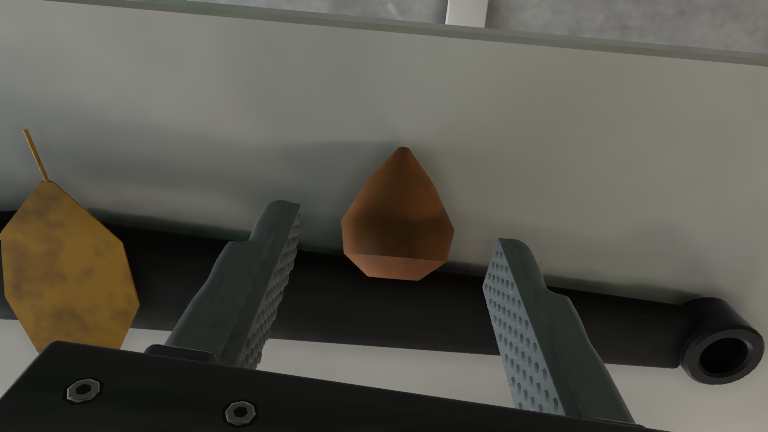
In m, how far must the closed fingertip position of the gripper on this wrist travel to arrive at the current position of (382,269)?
0.008

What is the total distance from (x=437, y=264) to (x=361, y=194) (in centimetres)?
3.5

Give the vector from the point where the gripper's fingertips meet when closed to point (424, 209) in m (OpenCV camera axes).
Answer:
(0.009, -0.012, -0.002)

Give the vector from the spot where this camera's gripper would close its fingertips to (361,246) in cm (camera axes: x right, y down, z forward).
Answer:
(-1.1, 0.0, -0.3)

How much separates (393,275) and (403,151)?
0.143ft

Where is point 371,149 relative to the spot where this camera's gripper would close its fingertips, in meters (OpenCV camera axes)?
(-0.008, -0.034, 0.017)

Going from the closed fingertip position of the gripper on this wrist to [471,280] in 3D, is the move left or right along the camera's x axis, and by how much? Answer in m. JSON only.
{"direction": "right", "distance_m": 0.029}

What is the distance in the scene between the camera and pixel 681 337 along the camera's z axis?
19.5 centimetres

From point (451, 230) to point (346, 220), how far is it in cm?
3.5

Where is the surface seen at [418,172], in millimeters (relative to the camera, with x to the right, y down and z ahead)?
(12, -15, 171)

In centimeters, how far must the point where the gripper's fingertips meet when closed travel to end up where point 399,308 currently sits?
3.4

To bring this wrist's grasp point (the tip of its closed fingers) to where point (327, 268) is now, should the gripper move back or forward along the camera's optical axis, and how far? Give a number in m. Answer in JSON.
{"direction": "forward", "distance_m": 0.021}

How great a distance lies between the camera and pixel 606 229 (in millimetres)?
194

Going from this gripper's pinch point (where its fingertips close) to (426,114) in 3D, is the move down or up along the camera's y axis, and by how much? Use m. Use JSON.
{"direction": "up", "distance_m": 0.045}

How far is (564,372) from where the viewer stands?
0.353 ft

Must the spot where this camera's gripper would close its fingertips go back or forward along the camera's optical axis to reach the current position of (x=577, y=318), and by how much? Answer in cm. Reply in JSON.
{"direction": "back", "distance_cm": 3.8}

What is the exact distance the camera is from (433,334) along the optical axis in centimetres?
19.4

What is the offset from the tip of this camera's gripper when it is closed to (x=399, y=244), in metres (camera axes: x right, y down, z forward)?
(0.001, -0.001, -0.006)

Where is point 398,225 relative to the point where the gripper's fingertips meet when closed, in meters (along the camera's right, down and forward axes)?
(0.001, -0.007, -0.007)

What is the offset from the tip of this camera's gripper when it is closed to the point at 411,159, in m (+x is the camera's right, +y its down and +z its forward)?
(0.006, -0.029, 0.010)
